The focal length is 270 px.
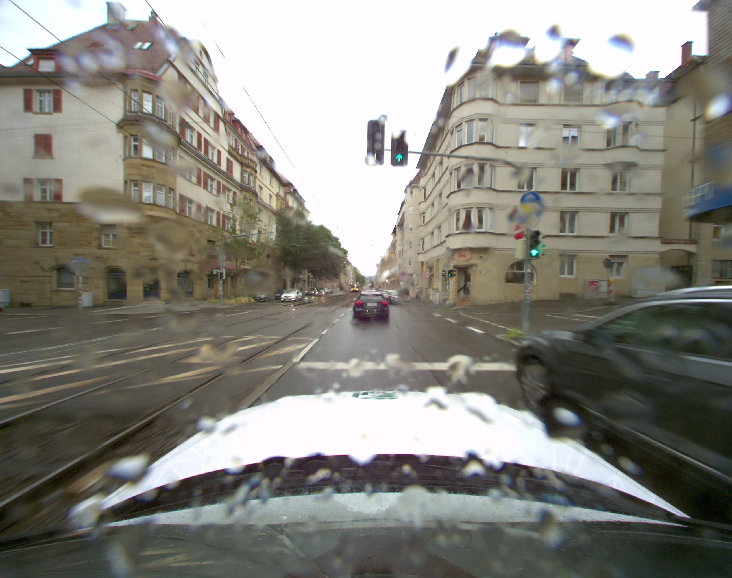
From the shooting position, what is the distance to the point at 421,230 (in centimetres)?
3463

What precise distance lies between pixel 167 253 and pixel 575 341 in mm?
26768

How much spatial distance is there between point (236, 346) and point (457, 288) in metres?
17.9

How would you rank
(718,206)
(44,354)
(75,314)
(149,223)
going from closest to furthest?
(718,206), (44,354), (75,314), (149,223)

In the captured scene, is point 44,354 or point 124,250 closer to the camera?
point 44,354

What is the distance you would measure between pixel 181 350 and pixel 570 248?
24329 millimetres

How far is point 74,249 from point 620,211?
41.1m

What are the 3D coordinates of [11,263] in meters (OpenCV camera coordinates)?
(-26.94, -1.75, 20.51)

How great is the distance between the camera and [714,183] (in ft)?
16.3

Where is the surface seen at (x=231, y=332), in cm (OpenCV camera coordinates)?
(-456, 146, 899)

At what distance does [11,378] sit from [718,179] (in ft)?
40.4

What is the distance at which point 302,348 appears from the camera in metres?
7.02

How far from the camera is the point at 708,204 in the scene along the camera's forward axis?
5.06 metres

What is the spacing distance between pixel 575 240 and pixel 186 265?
3191 centimetres

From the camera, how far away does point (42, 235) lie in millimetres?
20899

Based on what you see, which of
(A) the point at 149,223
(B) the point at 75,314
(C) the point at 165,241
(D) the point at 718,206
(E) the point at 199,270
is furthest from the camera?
(E) the point at 199,270

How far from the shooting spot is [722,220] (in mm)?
5241

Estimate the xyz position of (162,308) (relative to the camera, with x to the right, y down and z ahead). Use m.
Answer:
(-14.94, 1.48, 19.64)

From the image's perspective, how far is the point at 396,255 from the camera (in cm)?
6533

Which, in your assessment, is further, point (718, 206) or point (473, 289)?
point (473, 289)

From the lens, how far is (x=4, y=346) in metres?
6.71

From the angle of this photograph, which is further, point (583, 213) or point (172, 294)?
point (172, 294)

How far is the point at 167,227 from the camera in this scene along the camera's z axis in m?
21.2
